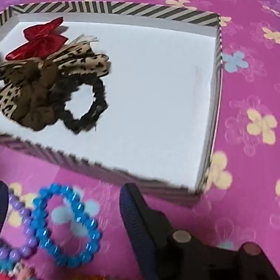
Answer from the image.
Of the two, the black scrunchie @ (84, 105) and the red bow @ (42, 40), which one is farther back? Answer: From the camera's viewpoint, the farther of the black scrunchie @ (84, 105) and the red bow @ (42, 40) is the red bow.
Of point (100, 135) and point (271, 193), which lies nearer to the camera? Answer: Of point (100, 135) and point (271, 193), the lower depth value goes to point (271, 193).
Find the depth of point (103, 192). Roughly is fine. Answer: The range from the camera to point (103, 192) is 8 in.
